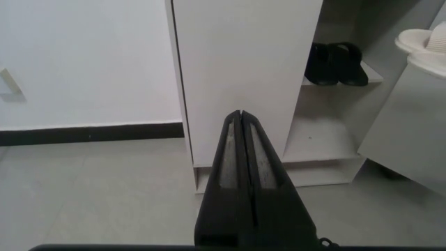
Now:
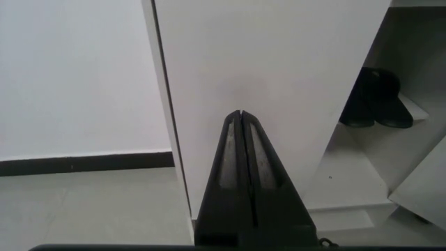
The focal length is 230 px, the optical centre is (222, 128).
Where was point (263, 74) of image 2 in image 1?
[246, 33]
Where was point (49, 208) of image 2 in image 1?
[72, 170]
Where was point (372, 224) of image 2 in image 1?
[345, 178]
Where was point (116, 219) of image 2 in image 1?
[129, 178]
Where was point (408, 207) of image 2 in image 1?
[371, 156]
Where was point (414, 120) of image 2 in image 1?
[373, 84]
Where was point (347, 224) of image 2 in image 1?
[325, 180]
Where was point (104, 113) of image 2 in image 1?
[119, 86]
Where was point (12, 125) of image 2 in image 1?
[41, 97]
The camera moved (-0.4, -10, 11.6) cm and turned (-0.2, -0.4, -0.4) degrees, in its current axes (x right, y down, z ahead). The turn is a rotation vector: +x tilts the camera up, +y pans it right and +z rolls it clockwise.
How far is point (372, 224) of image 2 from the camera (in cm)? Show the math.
Same point in image 1: (345, 178)
Lens distortion: small
Corrected for the turn = (345, 178) rotated by (0.2, 0.4, 0.4) degrees = (347, 178)
Shift in y = 178 - 224 = -46 px
Pixels from centre = 178 - 128 = 50 px
Depth = (focal length · move down - pixels from centre · move ahead) / shift = (230 · (-10) - 50 · 11.6) / (-46) = (-2300 - 580) / (-46) = -2880 / (-46) = 62.6 cm
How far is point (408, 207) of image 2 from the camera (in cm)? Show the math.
Same point in image 1: (371, 156)
Lens distortion: small
Corrected for the turn = (371, 156) rotated by (0.2, 0.4, 0.4) degrees = (373, 156)
Shift in y = 156 - 207 = -51 px
Pixels from centre = 156 - 128 = 28 px
Depth = (focal length · move down - pixels from centre · move ahead) / shift = (230 · (-10) - 28 · 11.6) / (-51) = (-2300 - 324.8) / (-51) = -2624.8 / (-51) = 51.5 cm
